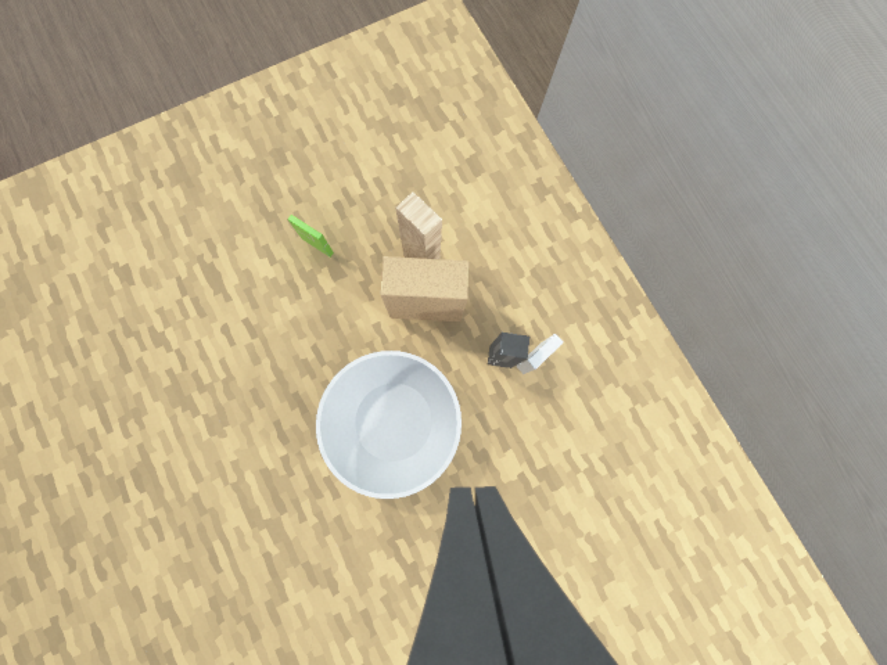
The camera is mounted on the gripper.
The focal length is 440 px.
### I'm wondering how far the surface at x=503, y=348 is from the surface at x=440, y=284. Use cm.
about 9.2 centimeters

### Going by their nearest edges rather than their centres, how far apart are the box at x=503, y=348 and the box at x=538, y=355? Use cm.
about 0.6 centimeters

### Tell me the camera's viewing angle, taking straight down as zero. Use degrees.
about 11°

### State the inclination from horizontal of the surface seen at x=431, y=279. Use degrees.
about 0°

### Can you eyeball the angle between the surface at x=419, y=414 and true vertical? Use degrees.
about 90°

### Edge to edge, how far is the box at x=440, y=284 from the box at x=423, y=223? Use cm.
about 1.4 centimeters

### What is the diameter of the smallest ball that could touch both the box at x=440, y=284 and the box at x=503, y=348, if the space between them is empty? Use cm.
about 4.7 centimeters

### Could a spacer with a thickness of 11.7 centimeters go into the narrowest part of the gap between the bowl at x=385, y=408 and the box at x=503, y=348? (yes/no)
no

